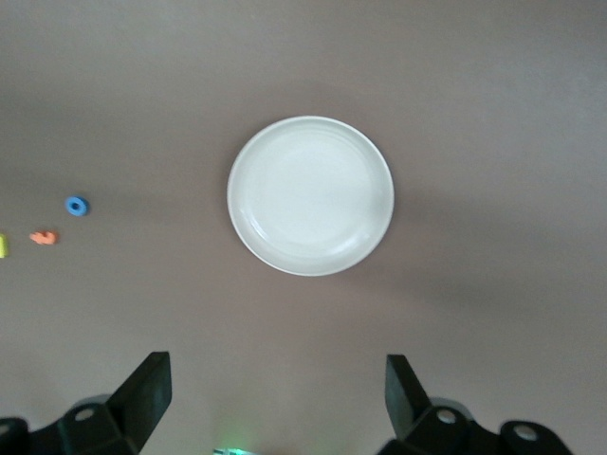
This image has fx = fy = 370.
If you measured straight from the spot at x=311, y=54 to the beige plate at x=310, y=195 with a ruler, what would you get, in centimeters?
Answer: 16.2 cm.
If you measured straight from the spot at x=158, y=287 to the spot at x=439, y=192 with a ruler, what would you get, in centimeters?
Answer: 40.2 cm.
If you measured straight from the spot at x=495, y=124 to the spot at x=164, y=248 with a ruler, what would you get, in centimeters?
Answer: 44.7 cm.
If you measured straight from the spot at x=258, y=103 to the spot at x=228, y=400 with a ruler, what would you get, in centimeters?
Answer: 45.4 cm.
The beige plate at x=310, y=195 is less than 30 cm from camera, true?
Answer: No.
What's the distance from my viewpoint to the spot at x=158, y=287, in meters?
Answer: 0.519 m.
